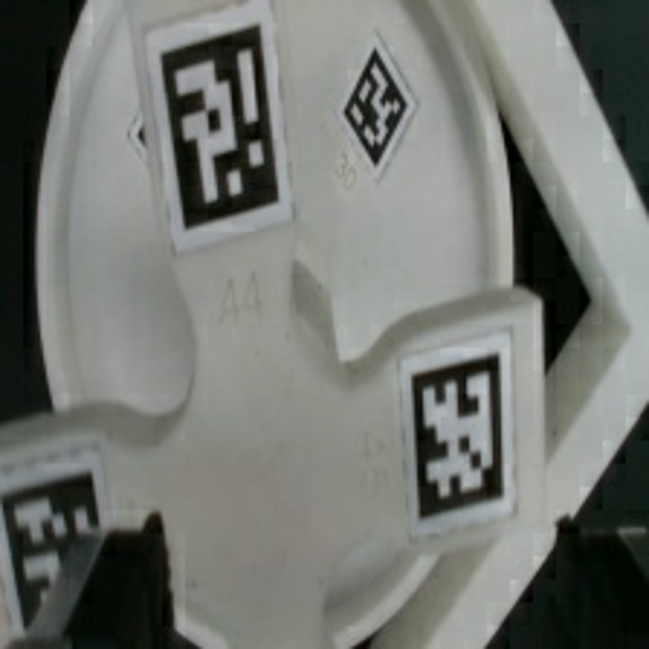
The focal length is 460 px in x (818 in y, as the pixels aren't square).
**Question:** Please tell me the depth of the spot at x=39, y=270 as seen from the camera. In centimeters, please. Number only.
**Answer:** 18.9

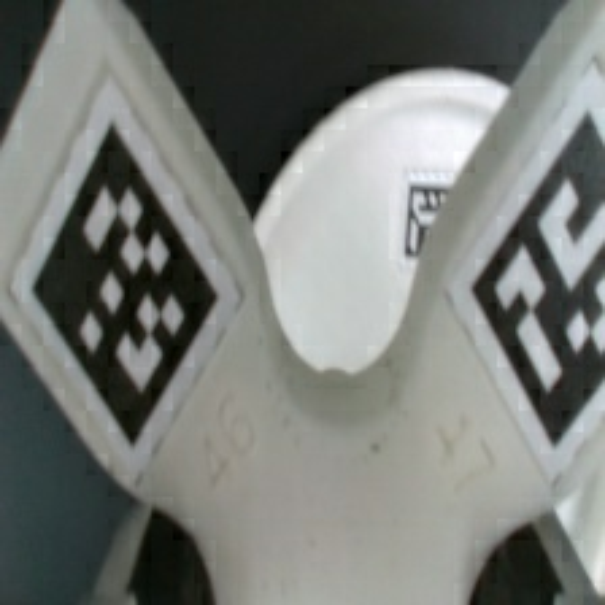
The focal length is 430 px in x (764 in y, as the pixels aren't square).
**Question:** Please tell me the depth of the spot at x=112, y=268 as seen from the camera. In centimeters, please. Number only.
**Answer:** 6.1

